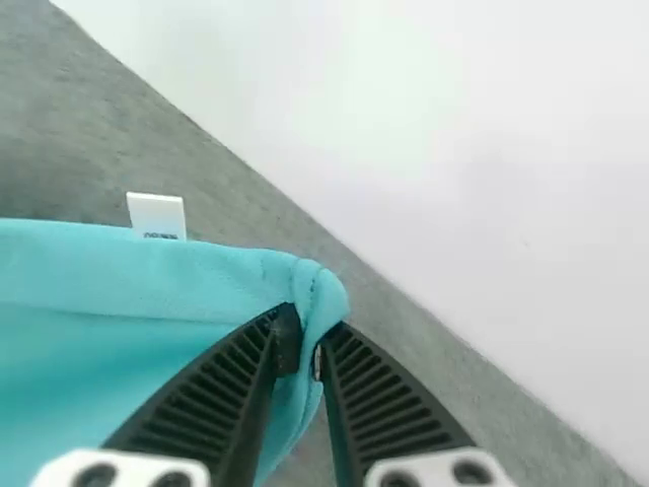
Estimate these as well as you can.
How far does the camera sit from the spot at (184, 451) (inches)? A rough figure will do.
That's 3in.
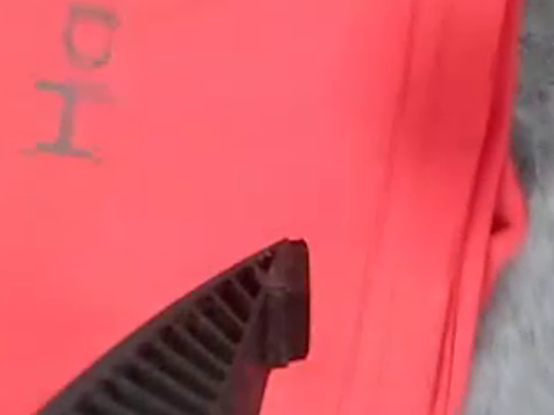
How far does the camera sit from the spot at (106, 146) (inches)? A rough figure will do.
That's 7in.
